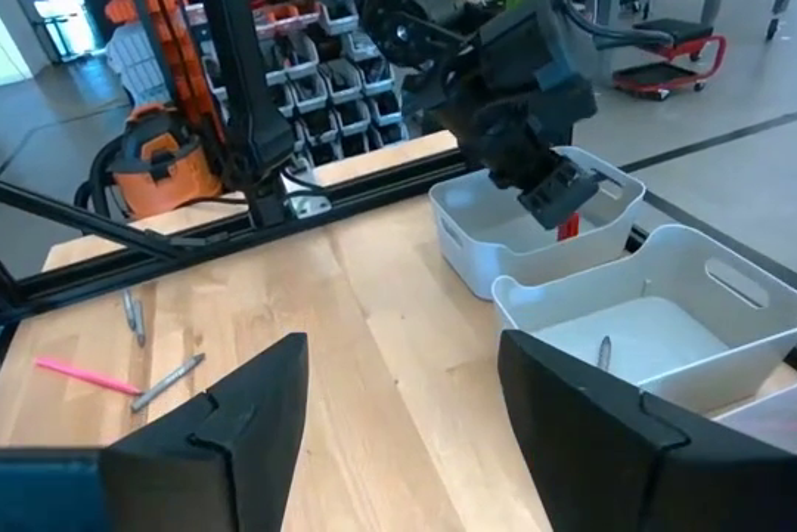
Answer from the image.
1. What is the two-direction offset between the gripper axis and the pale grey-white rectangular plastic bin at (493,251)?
4.7 inches right, 3.5 inches down
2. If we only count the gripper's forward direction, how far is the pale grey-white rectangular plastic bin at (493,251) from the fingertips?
13.2 inches
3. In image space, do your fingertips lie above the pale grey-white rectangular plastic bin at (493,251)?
no
